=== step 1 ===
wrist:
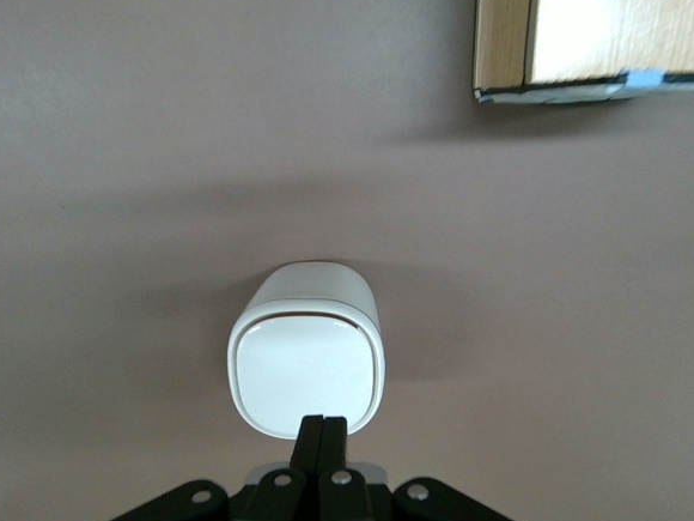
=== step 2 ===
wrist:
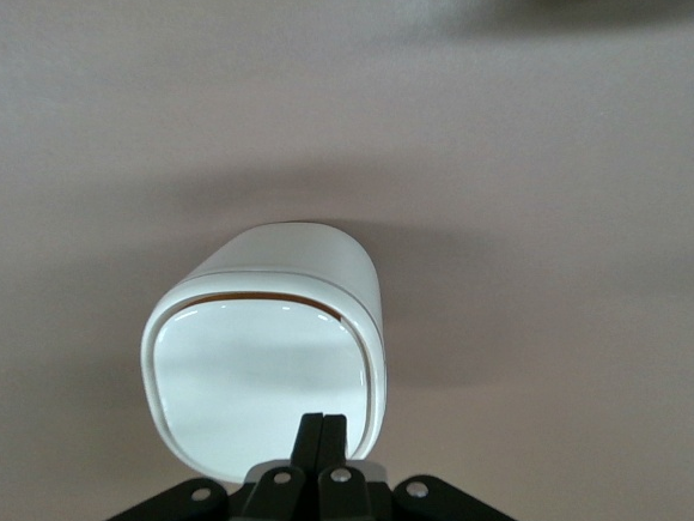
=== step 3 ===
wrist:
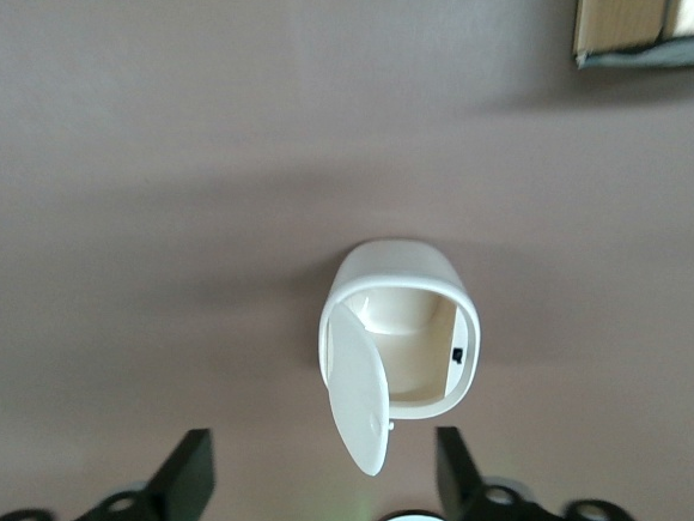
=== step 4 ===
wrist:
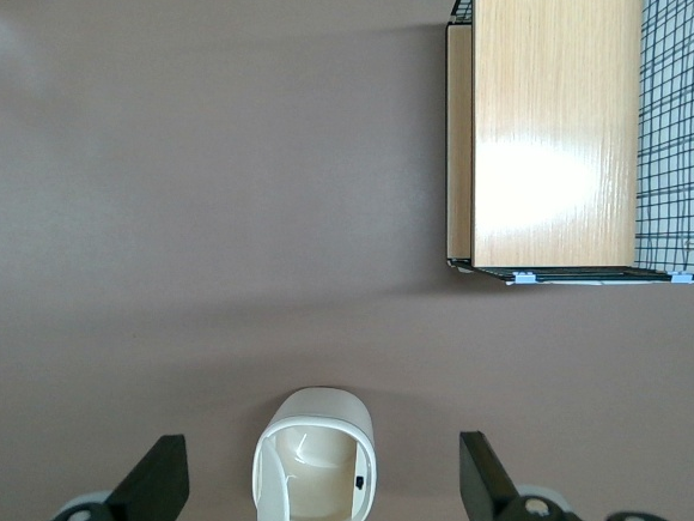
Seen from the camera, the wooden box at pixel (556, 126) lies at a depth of 17.4 inches.
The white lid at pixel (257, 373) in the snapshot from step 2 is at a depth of 9.5 inches.
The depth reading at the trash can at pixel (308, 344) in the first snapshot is 14.9 inches.
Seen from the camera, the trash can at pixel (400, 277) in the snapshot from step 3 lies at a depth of 14.4 inches.
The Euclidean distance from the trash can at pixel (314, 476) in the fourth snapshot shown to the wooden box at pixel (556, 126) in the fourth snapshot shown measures 19.4 inches.
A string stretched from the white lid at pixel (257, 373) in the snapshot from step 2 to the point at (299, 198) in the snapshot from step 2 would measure 5.9 inches.
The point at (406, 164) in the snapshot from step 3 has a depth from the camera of 18.2 inches.
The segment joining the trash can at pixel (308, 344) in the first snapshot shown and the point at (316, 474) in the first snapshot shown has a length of 10.4 inches.
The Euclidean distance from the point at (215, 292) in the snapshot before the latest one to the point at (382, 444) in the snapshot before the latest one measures 11.7 inches.
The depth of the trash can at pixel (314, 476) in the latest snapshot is 22.8 inches.
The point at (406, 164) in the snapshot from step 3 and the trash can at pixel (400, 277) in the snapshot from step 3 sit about 5.7 inches from each other.
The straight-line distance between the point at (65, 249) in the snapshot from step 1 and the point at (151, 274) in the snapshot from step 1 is 3.7 inches.
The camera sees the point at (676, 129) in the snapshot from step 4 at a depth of 15.4 inches.
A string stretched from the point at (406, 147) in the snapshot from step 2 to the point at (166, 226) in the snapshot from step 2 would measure 7.6 inches.
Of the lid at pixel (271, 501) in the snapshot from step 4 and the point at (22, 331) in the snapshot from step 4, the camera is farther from the point at (22, 331) in the snapshot from step 4.
